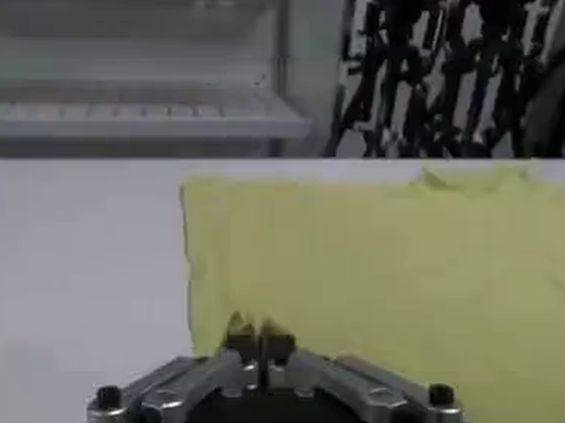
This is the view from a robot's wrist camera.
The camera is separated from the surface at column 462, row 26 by 49.7 inches.
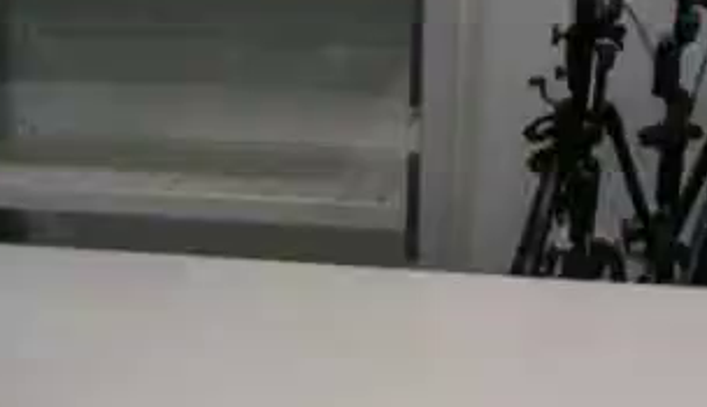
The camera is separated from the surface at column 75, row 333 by 23.7 inches.
